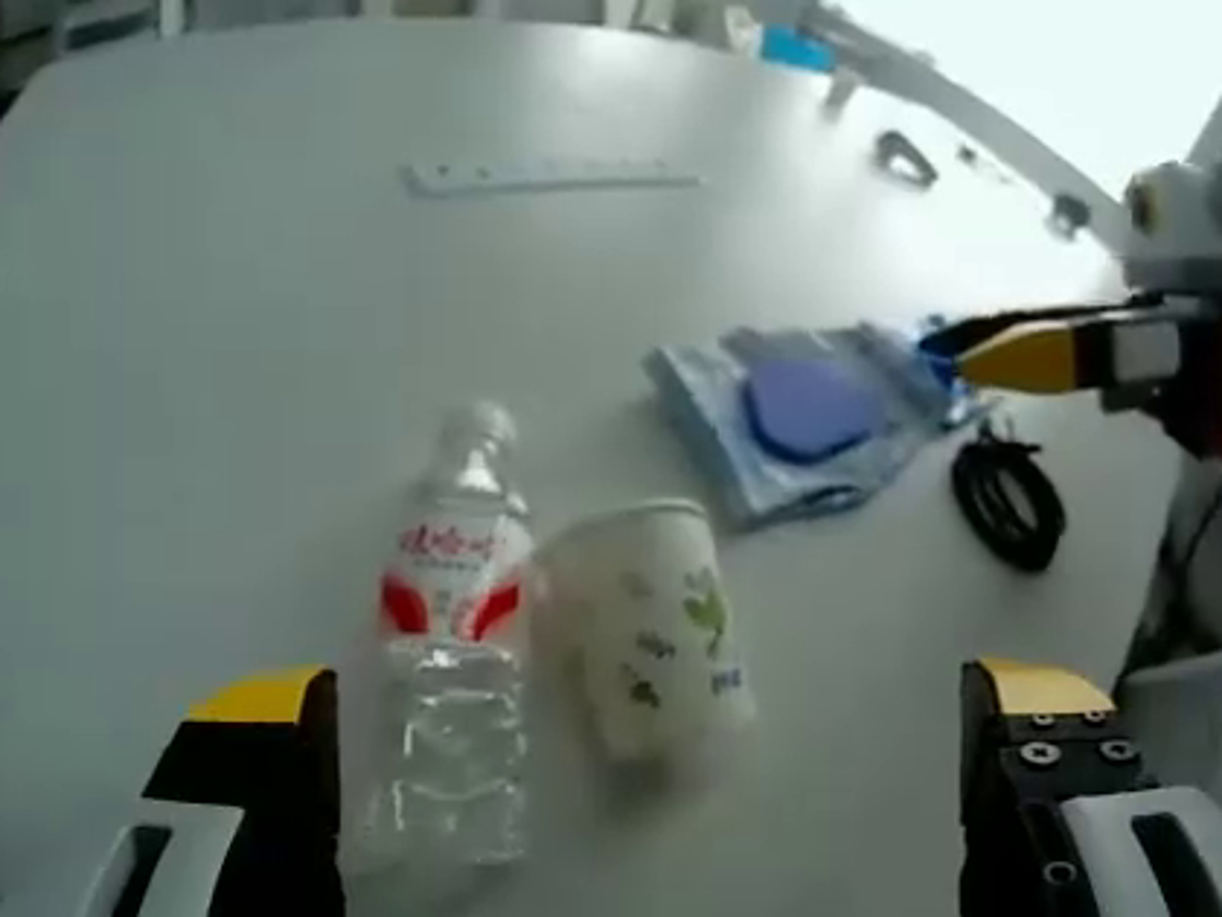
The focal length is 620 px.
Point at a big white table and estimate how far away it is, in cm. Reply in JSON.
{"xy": [109, 426], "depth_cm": 22.5}
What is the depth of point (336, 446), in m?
0.267
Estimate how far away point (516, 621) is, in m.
0.186
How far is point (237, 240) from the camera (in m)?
0.340
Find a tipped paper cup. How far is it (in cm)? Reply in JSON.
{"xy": [638, 630], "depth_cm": 19.1}
